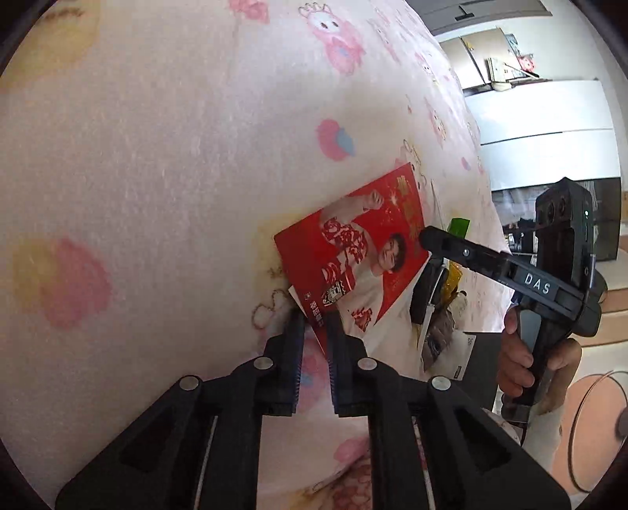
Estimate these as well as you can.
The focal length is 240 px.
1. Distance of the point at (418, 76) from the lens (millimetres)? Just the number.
280
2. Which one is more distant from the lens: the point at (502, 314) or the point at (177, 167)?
point at (502, 314)
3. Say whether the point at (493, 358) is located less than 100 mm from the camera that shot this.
No
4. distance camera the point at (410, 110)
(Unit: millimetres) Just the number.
206
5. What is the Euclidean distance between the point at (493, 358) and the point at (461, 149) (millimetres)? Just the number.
367
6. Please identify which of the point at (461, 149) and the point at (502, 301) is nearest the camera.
point at (461, 149)
